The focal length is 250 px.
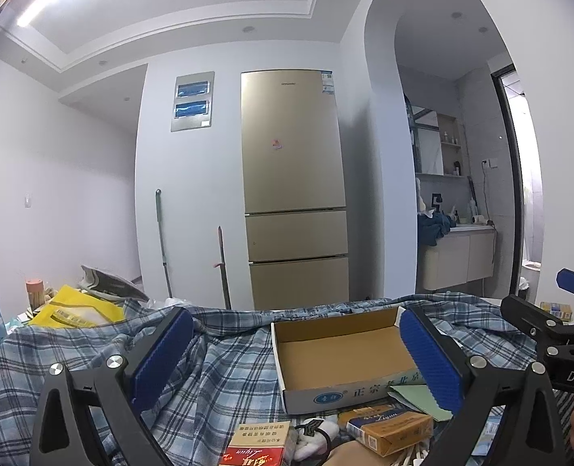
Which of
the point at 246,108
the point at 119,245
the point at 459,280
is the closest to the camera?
the point at 246,108

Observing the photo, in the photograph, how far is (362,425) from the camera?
15.8 centimetres

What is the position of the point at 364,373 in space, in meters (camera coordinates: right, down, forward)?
(0.105, 0.194, 0.291)

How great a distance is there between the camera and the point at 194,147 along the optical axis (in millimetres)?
1687

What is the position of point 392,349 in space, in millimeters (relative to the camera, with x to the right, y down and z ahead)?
(168, 187, 341)

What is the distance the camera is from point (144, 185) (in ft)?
5.497

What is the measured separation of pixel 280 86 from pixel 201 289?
4.833 ft

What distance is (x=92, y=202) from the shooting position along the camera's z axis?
7.924 feet

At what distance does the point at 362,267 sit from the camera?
1742 mm

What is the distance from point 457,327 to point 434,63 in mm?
2355

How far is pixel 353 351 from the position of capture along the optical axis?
35.4 centimetres

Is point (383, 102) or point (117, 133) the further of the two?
point (117, 133)

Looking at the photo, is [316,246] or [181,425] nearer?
[181,425]

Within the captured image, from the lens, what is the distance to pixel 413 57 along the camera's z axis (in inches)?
61.70

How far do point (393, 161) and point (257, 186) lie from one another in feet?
2.686

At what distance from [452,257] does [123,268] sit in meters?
3.705

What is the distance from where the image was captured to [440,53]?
4.595 feet
